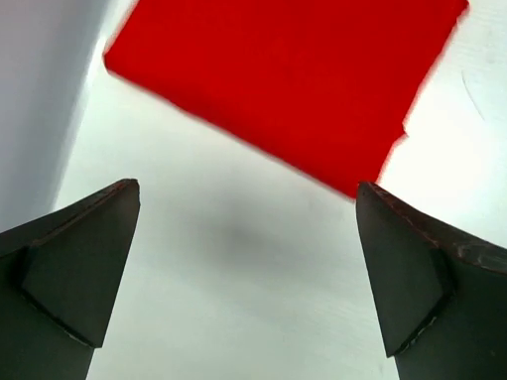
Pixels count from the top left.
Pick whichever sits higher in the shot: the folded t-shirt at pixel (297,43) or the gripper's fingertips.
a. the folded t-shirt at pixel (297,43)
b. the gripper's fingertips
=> a
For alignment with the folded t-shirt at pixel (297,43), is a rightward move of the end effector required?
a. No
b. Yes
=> b
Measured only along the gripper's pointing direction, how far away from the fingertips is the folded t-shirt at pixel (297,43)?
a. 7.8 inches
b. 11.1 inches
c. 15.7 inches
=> a
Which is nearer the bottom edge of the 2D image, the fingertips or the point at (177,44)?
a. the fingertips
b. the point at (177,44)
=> a
